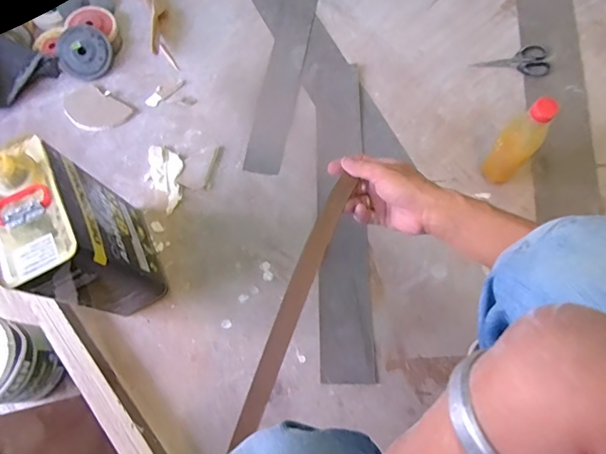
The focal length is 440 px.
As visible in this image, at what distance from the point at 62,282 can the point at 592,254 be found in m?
0.605

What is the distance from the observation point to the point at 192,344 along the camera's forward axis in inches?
25.73

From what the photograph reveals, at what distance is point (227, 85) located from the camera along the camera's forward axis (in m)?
0.807

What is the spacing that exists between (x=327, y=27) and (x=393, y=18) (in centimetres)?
12.8

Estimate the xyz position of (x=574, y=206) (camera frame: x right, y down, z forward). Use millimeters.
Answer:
(415, -31, 671)

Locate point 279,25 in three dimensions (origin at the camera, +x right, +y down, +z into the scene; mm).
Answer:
(-44, -383, 837)

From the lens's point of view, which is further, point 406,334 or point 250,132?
point 250,132

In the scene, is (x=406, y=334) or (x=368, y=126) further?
(x=368, y=126)

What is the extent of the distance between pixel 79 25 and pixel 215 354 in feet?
2.221

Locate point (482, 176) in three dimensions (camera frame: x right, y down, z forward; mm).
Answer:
(289, -82, 709)

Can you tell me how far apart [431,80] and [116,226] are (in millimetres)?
578

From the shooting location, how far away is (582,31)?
0.798 meters

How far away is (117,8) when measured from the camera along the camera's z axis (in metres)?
0.902

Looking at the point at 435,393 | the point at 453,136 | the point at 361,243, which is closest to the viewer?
the point at 435,393

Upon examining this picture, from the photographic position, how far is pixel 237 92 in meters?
0.801

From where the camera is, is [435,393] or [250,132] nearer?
[435,393]

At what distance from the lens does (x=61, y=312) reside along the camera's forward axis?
0.644 meters

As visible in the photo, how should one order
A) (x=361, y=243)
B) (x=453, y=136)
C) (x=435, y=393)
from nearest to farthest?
(x=435, y=393)
(x=361, y=243)
(x=453, y=136)

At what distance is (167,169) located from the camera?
74.6cm

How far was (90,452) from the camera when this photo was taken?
0.732m

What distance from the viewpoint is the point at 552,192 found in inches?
27.06

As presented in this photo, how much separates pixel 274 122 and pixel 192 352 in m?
0.408

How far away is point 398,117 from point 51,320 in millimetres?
630
